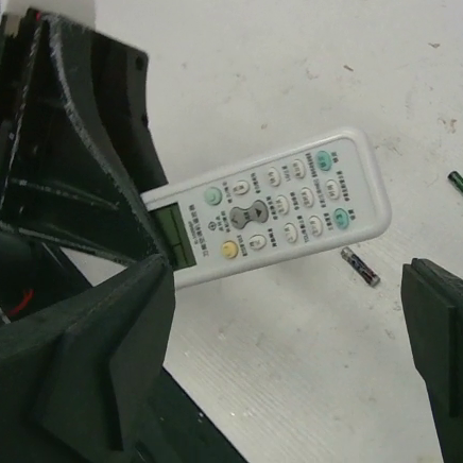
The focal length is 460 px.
Query: Drawing a vertical divider line midway between the green battery at pixel column 457, row 181 and the remote control at pixel column 281, row 207, which side of it is the remote control at pixel column 281, row 207 on, left or right?
A: right
B: left
Result: B
Query: At a constant speed, which of the remote control at pixel column 281, row 207 or the green battery at pixel column 457, row 181 would the camera reach sooner if heading straight for it?
A: the remote control
B: the green battery
Result: A
Query: If a point cloud filter discards everything nearer than a cutoff distance, which of the remote control at pixel column 281, row 207 or the green battery at pixel column 457, row 181 could survive while the other is cut?
A: the green battery
B: the remote control
Result: A
Query: After a horizontal mirror of the image, is the green battery at pixel column 457, row 181 found to the right or left of the remote control at pixel column 281, row 207?
A: right
B: left
Result: B
